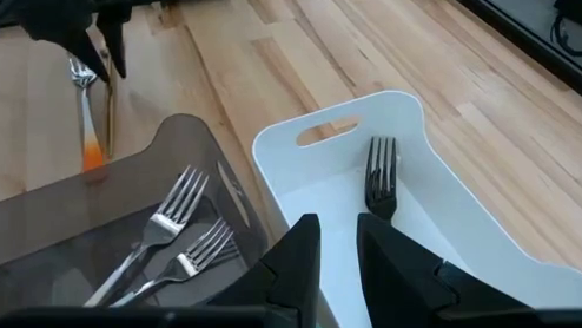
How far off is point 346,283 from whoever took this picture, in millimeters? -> 284 millimeters
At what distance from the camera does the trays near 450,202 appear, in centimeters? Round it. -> 29 centimeters
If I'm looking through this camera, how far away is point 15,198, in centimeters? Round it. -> 26 centimeters
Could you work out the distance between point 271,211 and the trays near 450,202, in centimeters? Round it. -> 15 centimeters
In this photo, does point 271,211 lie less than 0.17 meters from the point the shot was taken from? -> no
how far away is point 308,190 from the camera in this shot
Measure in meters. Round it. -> 0.33 meters
